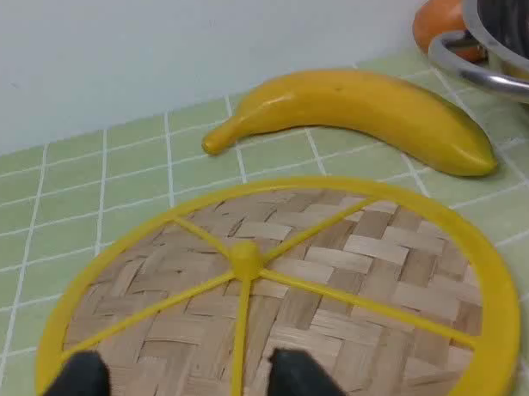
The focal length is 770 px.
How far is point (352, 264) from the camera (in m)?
0.35
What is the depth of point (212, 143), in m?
0.49
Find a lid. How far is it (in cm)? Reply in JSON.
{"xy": [278, 326], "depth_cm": 32.4}
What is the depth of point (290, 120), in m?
0.49
